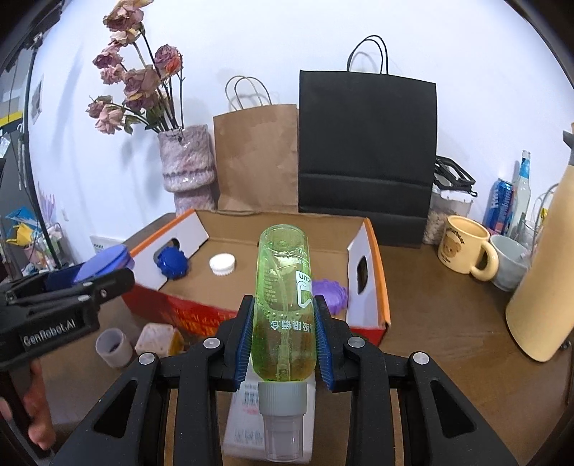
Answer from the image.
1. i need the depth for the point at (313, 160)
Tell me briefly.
The point at (313, 160) is at a depth of 36.7 cm.
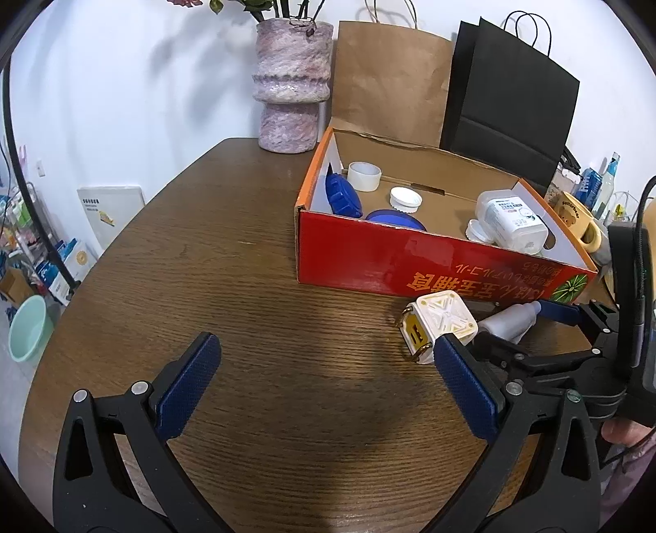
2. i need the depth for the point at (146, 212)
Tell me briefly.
The point at (146, 212) is at a depth of 25.4 cm.
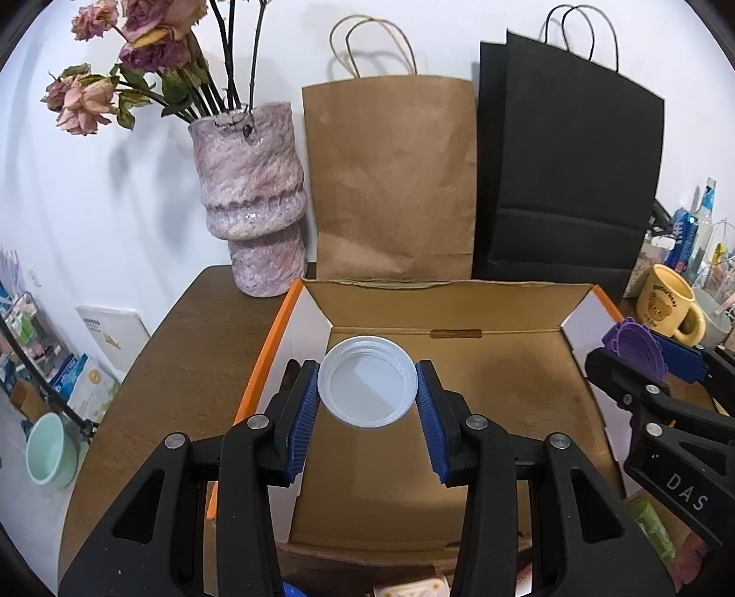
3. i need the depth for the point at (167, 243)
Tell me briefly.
The point at (167, 243) is at a depth of 44.7 cm.
